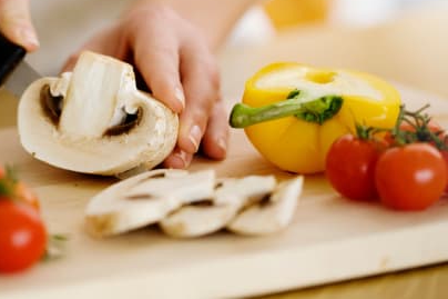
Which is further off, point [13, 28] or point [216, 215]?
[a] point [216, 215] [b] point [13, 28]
[b]

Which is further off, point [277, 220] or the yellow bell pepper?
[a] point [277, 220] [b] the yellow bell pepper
[b]

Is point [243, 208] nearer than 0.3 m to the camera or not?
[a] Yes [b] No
[b]

